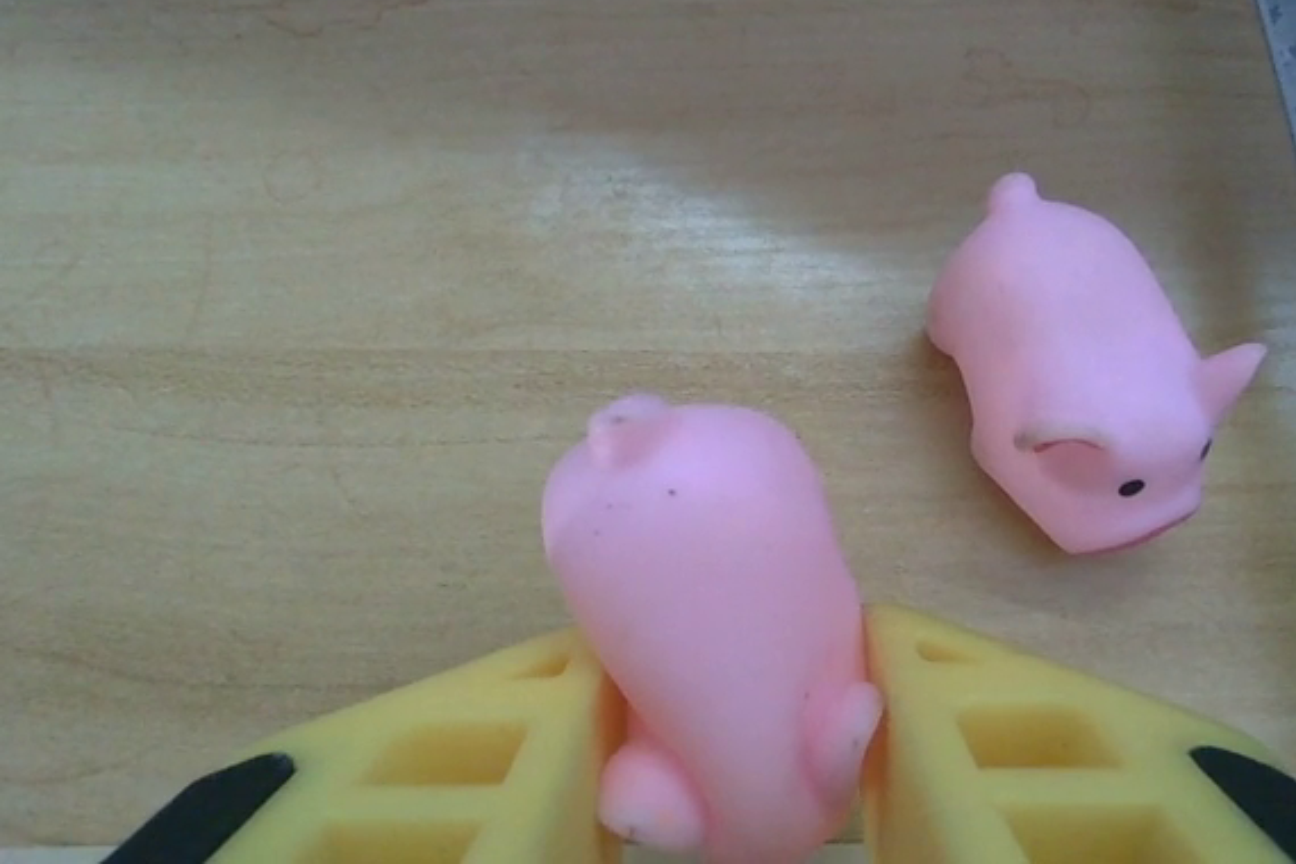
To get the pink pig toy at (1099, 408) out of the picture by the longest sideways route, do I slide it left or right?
Left.
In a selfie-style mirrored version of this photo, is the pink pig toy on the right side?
No.
